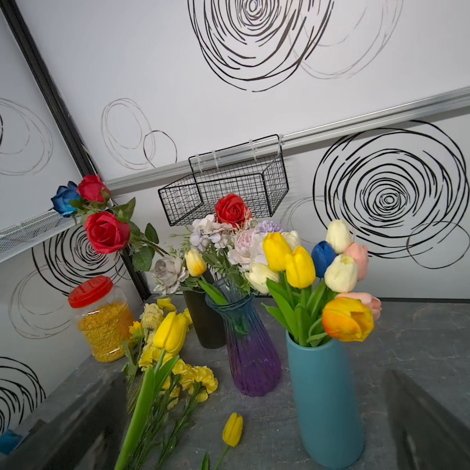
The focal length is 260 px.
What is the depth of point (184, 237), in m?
0.49
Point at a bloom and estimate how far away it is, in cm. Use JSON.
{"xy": [347, 317], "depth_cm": 19.6}
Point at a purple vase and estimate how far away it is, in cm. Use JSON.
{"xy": [253, 356], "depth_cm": 50.1}
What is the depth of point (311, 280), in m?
0.30
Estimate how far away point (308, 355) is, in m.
0.33
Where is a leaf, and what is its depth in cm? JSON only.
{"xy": [151, 235], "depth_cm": 51.4}
